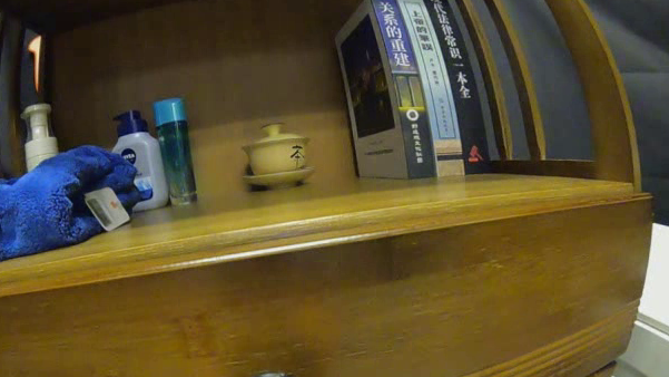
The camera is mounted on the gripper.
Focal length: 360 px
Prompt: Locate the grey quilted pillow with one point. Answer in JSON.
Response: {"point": null}

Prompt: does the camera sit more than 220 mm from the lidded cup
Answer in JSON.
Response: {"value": true}

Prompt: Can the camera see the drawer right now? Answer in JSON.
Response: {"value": true}

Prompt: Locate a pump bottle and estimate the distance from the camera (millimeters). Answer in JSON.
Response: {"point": [39, 136], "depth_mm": 345}

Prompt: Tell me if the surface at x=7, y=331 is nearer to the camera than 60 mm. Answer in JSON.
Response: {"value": false}

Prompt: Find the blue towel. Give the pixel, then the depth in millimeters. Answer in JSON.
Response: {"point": [13, 209], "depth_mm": 148}

